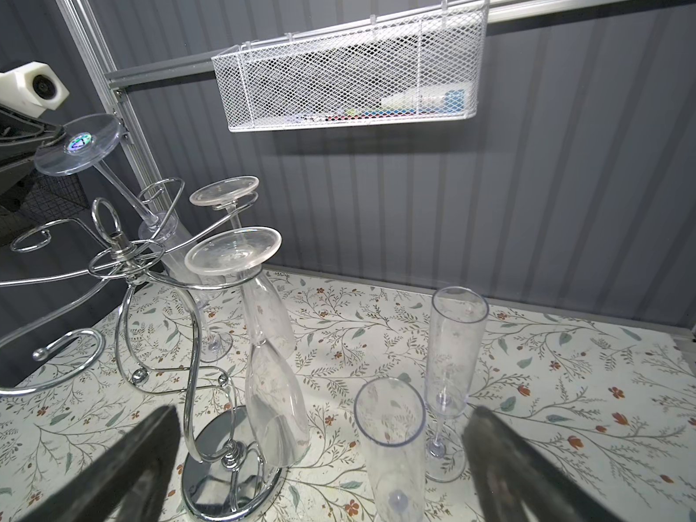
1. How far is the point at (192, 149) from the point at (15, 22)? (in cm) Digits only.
37.1
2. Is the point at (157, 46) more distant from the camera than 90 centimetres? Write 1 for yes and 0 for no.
0
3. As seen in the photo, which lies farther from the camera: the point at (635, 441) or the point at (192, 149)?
point at (192, 149)
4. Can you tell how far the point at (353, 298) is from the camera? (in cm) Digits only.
65.9
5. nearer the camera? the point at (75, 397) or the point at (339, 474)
point at (339, 474)
